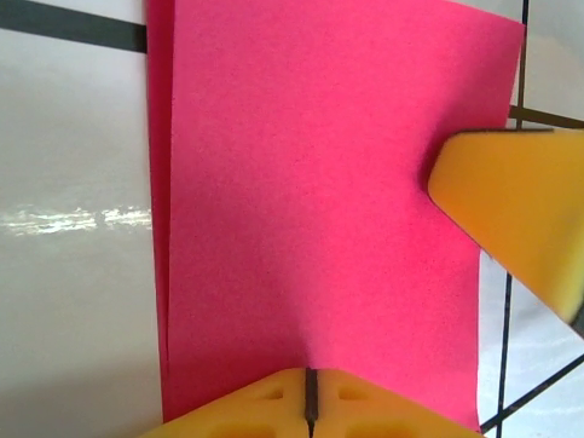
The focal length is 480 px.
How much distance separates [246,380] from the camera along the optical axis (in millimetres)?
86

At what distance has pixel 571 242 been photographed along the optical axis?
82 millimetres

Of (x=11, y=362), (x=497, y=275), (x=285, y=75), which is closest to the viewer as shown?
(x=11, y=362)

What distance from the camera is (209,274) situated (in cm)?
7.9

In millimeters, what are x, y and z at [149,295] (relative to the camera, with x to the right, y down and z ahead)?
(-22, 12, 73)

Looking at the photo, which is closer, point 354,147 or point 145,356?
point 145,356

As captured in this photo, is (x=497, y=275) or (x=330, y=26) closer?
(x=330, y=26)

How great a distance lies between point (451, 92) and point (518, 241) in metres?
0.04

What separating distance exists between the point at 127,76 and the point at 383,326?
0.07 metres

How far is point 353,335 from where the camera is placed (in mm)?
103

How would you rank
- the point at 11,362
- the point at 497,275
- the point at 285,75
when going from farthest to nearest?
the point at 497,275, the point at 285,75, the point at 11,362

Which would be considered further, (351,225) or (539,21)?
(539,21)

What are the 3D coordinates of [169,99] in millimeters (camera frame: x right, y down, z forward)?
(-18, -18, 72)

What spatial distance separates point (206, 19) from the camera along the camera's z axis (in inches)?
2.91

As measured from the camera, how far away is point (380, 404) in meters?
0.07

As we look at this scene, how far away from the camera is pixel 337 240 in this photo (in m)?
0.10

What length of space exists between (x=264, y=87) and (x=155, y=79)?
1.9 centimetres

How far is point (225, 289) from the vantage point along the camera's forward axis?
3.20 inches

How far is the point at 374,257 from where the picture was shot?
0.342 ft

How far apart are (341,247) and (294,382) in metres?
0.03

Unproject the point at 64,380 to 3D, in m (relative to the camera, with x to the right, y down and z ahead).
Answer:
(-0.031, 0.022, 0.066)

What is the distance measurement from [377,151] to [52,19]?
0.209 ft

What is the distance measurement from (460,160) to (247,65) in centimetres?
5.1
